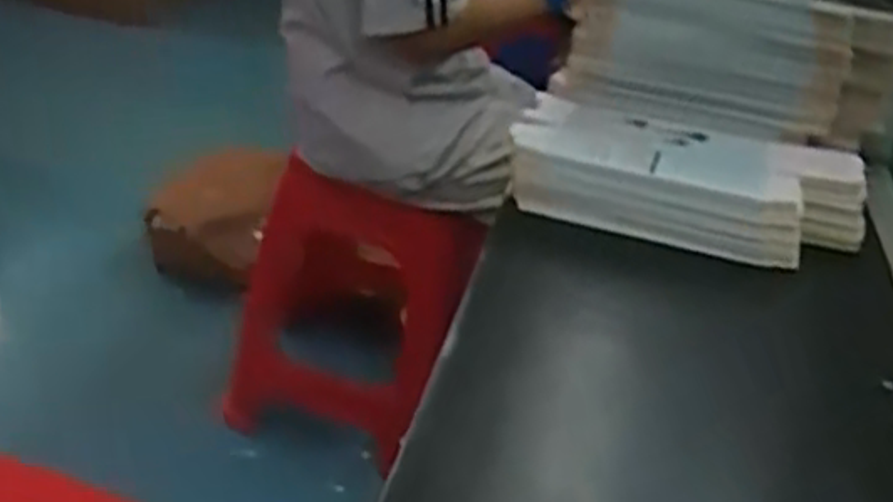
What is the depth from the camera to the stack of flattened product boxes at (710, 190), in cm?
78.1
